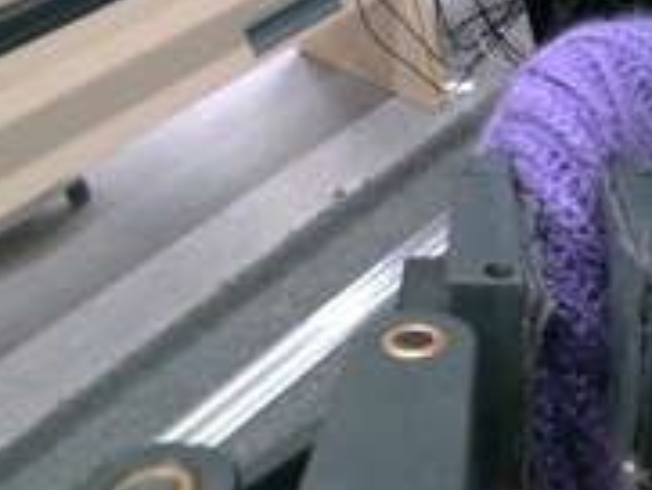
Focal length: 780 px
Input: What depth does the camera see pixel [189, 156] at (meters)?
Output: 1.897 m
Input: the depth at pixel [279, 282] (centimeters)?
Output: 150.6 cm
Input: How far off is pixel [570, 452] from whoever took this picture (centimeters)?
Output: 9.3 cm
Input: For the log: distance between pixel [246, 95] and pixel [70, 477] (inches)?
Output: 40.5 in
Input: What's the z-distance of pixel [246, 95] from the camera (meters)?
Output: 2.031 m
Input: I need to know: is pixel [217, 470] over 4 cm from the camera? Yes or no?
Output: Yes
